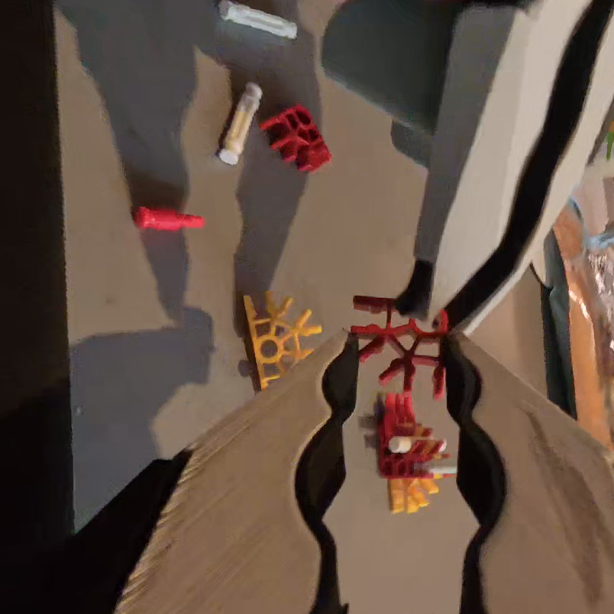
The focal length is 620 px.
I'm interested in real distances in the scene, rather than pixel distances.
<question>Distance of the point at (x=329, y=520) relative to the point at (x=353, y=192)? Use a full sentence.</question>
<answer>Taking depth into account, the point at (x=353, y=192) and the point at (x=329, y=520) are 14.0cm apart.</answer>
<question>From where the camera stands, is the point at (x=329, y=520) or the point at (x=308, y=596) closer? Use a full sentence.</question>
<answer>Comparing the point at (x=329, y=520) with the point at (x=308, y=596), the nearer to the camera is the point at (x=308, y=596).</answer>
<question>Need the camera-distance difference: the point at (x=271, y=444) minus the point at (x=181, y=557). Use a full sentence.</question>
<answer>Along the viewing axis, the point at (x=271, y=444) lies beyond the point at (x=181, y=557) by 2.1cm.</answer>
<question>What is the depth value of the point at (x=557, y=399)? Use a full sentence.</question>
<answer>The camera sees the point at (x=557, y=399) at a depth of 38.6cm.</answer>
<question>Which is closer to the camera if you compare the point at (x=169, y=309) and the point at (x=353, y=192)? Use a full sentence.</question>
<answer>In the comparison between the point at (x=169, y=309) and the point at (x=353, y=192), the closer to the camera is the point at (x=169, y=309).</answer>
<question>How far does the point at (x=557, y=399) sit from the point at (x=308, y=596)? Use a full sentence.</question>
<answer>As the crow flies, the point at (x=308, y=596) to the point at (x=557, y=399) is 35.9cm.</answer>
